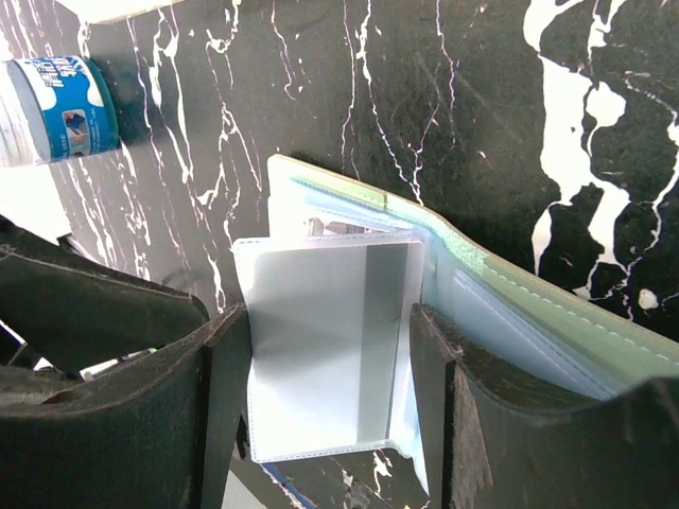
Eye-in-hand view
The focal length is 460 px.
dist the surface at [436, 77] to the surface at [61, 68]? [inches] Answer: 10.7 inches.
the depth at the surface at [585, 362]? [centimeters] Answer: 9.9 centimeters.
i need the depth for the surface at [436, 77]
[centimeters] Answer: 12.0 centimeters.
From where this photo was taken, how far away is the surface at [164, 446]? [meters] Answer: 0.076 meters.
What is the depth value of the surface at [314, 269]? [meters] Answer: 0.134 meters.
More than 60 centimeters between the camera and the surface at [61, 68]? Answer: Nope.
